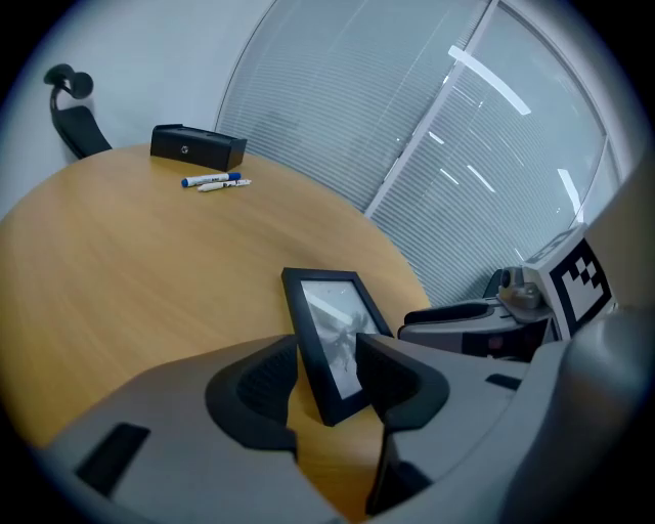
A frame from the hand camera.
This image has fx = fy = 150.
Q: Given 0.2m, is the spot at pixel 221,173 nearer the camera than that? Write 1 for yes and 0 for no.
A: 0
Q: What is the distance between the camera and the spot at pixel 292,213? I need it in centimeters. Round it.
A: 32cm
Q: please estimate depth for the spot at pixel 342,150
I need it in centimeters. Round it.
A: 63cm
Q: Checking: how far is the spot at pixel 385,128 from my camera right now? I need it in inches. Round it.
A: 21in
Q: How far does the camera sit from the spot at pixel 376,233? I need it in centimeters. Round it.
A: 50cm
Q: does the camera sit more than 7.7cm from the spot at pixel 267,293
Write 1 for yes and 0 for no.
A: 1
